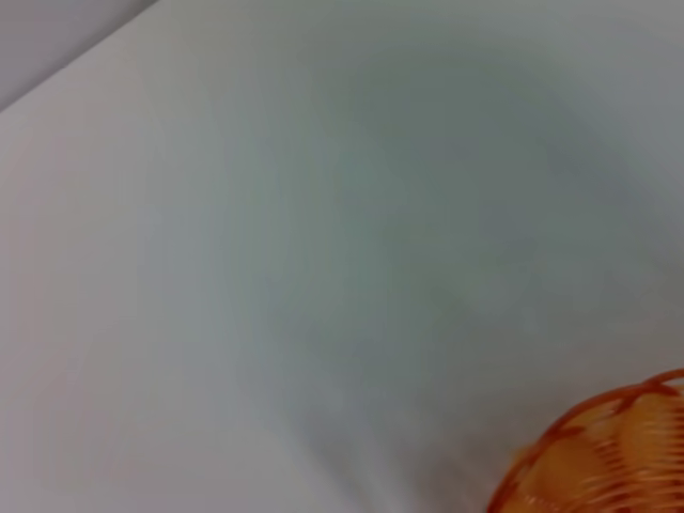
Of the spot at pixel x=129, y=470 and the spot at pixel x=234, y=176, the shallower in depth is the spot at pixel x=129, y=470.
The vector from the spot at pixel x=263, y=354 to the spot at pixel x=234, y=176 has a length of 7.5 cm.
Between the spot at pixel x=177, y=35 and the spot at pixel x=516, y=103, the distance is 15.2 cm.
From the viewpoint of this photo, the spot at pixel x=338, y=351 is 24.4 cm away.
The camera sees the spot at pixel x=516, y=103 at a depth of 28.6 cm.
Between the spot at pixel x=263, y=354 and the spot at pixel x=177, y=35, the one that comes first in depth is the spot at pixel x=263, y=354.
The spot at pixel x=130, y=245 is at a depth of 25.5 cm.
